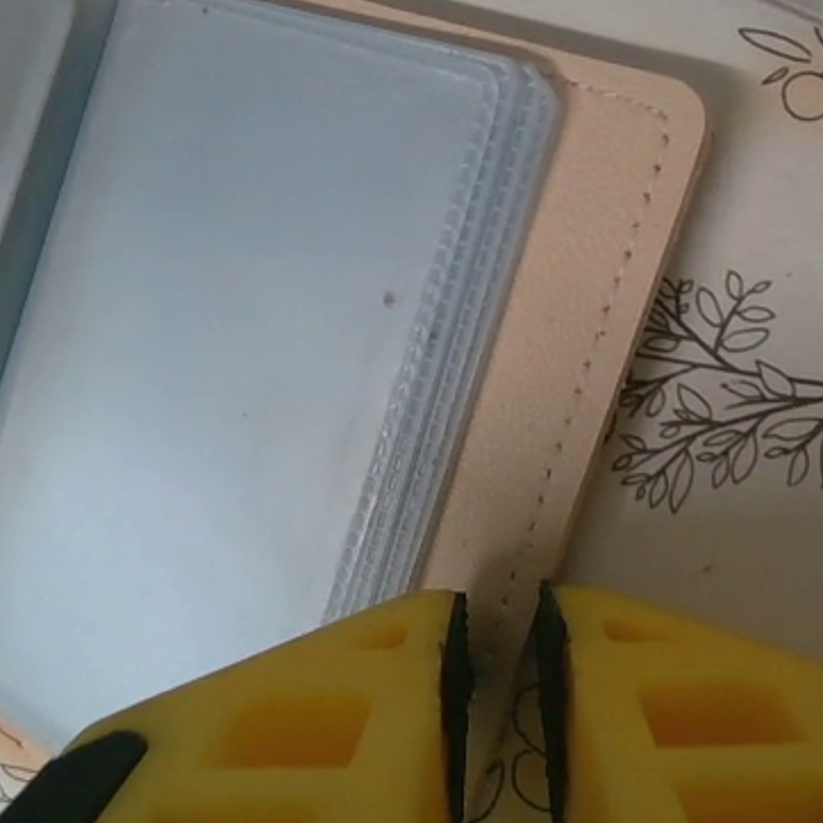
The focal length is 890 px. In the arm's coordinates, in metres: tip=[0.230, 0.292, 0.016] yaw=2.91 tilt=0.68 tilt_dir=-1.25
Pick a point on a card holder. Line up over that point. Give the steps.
Card holder: at (605, 235)
Where the gripper would land: (505, 627)
Offset right in the image: about 0.013 m
Offset up in the image: about 0.041 m
Image right, in the arm's axes = (cos(yaw), sin(yaw)) = (cos(2.91), sin(2.91)) = (-0.973, 0.230)
Image up, in the arm's axes = (-sin(yaw), cos(yaw)) = (-0.230, -0.973)
Move = offset right * image right + offset up * image up = 0.013 * (-0.973, 0.230) + 0.041 * (-0.230, -0.973) = (-0.022, -0.037) m
New position = tip + move = (0.230, 0.292) + (-0.022, -0.037) = (0.208, 0.255) m
Length of the move = sqrt((-0.022)^2 + (-0.037)^2) = 0.043 m
Lined up already (within 0.02 m)? 0.043 >= 0.02, so no
